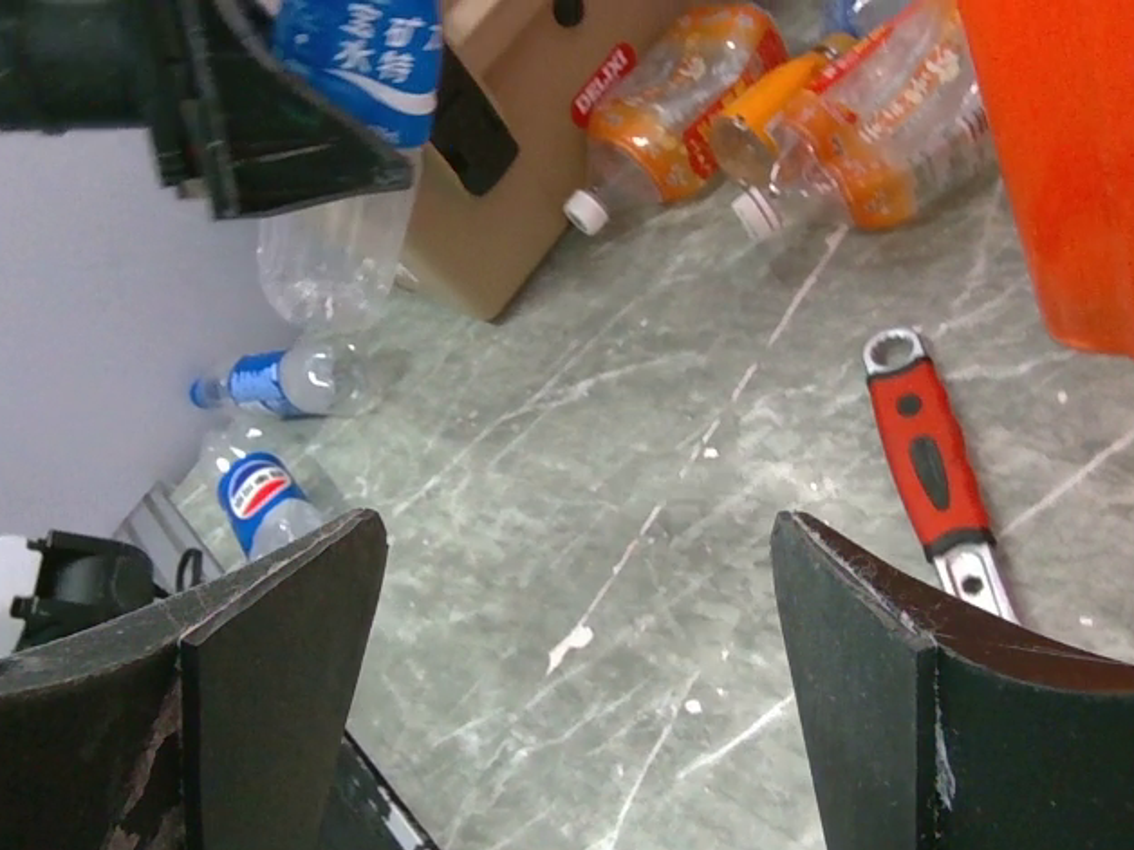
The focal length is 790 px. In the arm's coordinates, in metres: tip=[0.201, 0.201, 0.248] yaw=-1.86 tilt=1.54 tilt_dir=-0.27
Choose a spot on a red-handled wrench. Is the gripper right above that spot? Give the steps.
Red-handled wrench: at (921, 437)
Where the gripper would land: (893, 797)
Error right in the picture ≈ 0.050 m
Error up in the picture ≈ 0.150 m
Picture right, in the arm's axes = (cos(yaw), sin(yaw)) = (cos(-1.86), sin(-1.86)) = (-0.285, -0.958)
Picture up, in the arm's axes = (-sin(yaw), cos(yaw)) = (0.958, -0.285)
Move = error right * picture right + error up * picture up = 0.050 * (-0.285, -0.958) + 0.150 * (0.958, -0.285) = (0.129, -0.091) m
New position = tip + move = (0.201, 0.201) + (0.129, -0.091) = (0.330, 0.110) m
Distance to move = sqrt(0.129^2 + (-0.091)^2) = 0.158 m
Lined up (within 0.02 m)? 0.158 >= 0.02, so no
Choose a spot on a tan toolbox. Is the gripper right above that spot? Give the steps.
Tan toolbox: at (495, 184)
Where the gripper would land: (893, 797)
Error right in the picture ≈ -0.161 m
Error up in the picture ≈ 0.390 m
Picture right, in the arm's axes = (cos(yaw), sin(yaw)) = (cos(-1.86), sin(-1.86)) = (-0.285, -0.958)
Picture up, in the arm's axes = (-sin(yaw), cos(yaw)) = (0.958, -0.285)
Move = error right * picture right + error up * picture up = -0.161 * (-0.285, -0.958) + 0.390 * (0.958, -0.285) = (0.420, 0.043) m
New position = tip + move = (0.201, 0.201) + (0.420, 0.043) = (0.621, 0.244) m
Distance to move = sqrt(0.420^2 + 0.043^2) = 0.422 m
Lined up (within 0.02 m)? 0.422 >= 0.02, so no
